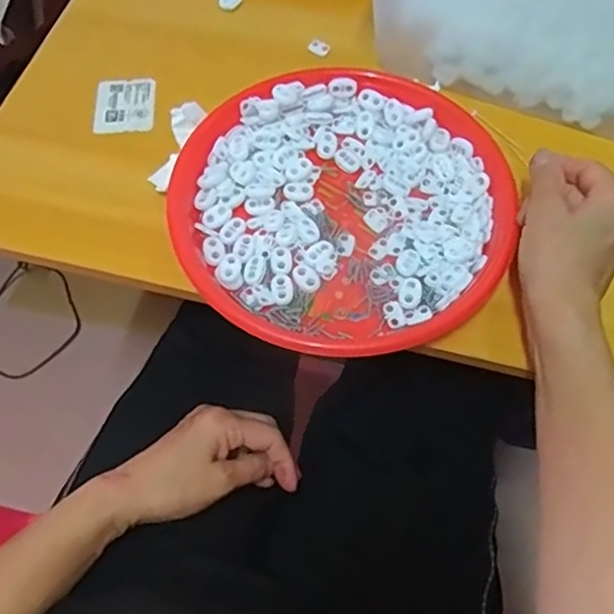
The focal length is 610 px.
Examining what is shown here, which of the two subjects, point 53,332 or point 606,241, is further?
point 53,332

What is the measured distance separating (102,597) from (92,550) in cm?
4.3

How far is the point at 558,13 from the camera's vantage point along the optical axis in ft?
1.654

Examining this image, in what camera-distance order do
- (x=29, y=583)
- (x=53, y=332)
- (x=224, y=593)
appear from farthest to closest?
(x=53, y=332), (x=224, y=593), (x=29, y=583)

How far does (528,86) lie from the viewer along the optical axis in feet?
1.612

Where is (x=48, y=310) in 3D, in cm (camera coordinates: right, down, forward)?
(-40.4, 0.6, 96.0)

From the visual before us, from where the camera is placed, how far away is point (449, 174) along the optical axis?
452mm

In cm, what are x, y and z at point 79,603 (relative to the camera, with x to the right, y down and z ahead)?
(-14.6, 19.0, 39.2)

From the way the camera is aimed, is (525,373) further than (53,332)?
No

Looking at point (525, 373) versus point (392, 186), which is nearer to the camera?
point (525, 373)

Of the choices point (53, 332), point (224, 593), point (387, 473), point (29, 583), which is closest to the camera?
point (29, 583)

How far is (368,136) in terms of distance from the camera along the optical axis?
18.58 inches

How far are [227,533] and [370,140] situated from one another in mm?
318

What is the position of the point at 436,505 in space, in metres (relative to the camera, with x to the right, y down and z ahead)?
(0.101, 0.154, 0.478)

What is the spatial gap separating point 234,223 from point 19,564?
0.833 ft

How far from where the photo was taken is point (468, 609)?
17.13 inches

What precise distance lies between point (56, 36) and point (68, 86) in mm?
63

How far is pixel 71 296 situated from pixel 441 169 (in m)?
0.693

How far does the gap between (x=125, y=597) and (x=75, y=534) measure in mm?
71

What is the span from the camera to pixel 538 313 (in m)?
0.360

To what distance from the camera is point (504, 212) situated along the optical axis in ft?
1.416

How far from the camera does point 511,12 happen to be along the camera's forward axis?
0.520 meters

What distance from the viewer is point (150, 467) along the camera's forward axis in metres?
0.403
